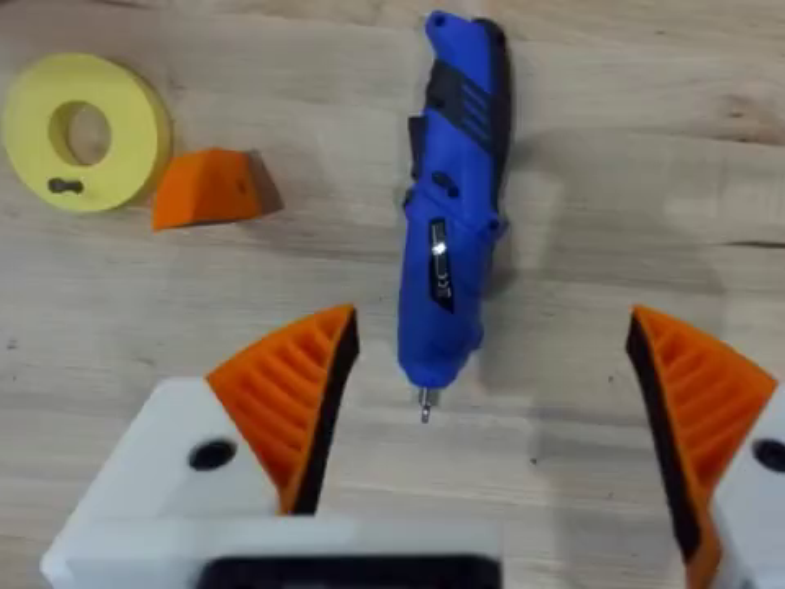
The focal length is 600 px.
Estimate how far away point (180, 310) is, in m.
0.37
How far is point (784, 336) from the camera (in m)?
0.37
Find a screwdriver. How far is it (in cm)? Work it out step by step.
Position in the image: (450, 195)
Edge pixels: (403, 214), (506, 221)
Span in the image = sqrt((506 - 403)^2 + (221 - 214)^2) = 103 px
True span ≈ 5.7 cm
Depth = focal length * true span / span in the image = 600 * 5.7 / 103 = 33.2 cm
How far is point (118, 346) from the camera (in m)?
0.37
